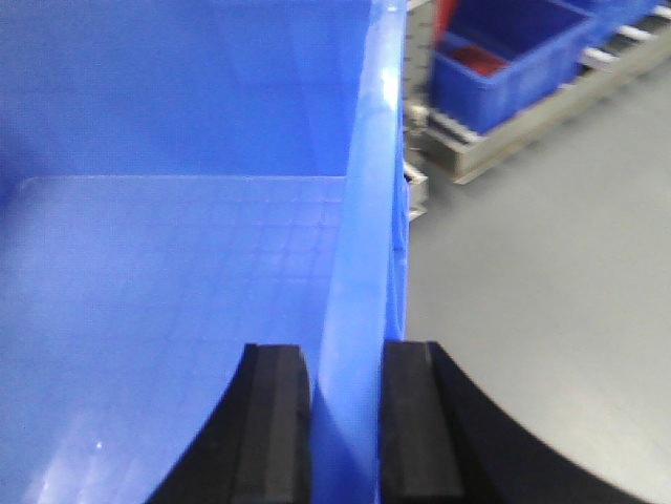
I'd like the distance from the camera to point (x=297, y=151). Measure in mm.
Around 349 mm.
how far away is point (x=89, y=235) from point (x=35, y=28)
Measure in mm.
It's about 141 mm.
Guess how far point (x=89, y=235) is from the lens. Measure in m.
Roughly 0.38 m.
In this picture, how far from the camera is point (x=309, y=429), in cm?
11 cm from the camera.
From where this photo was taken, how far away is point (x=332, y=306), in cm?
Looks like 13 cm.
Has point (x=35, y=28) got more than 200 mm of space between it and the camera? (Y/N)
Y
